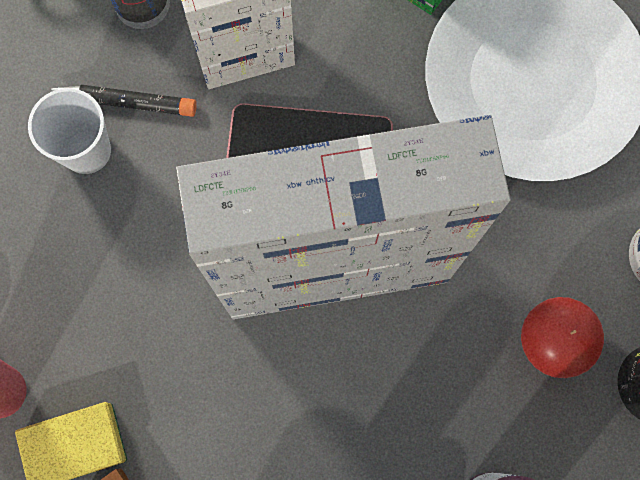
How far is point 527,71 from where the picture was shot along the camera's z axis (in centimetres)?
94.6

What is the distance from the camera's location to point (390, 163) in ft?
1.996

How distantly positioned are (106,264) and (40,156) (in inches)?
5.05

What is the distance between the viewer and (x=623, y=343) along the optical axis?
0.892 metres

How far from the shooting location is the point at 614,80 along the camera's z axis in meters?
0.938

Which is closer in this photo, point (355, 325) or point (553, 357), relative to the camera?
point (553, 357)

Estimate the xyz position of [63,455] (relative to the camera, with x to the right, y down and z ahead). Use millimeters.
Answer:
(-228, 191, 844)

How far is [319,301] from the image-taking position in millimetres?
879

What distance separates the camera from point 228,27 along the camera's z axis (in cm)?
82.8

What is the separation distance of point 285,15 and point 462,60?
0.666ft

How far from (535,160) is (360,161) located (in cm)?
35.9

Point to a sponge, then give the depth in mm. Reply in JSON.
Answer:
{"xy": [72, 444], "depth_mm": 846}

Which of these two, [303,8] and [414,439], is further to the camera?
[303,8]

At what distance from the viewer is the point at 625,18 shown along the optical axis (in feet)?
3.082

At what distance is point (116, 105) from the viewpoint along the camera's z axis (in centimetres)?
93.2

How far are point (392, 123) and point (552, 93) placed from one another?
0.162 m

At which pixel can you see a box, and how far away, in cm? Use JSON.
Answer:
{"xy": [342, 215], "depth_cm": 60.1}

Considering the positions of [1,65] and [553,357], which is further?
[1,65]

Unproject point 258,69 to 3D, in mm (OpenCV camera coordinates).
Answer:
(-60, -168, 935)
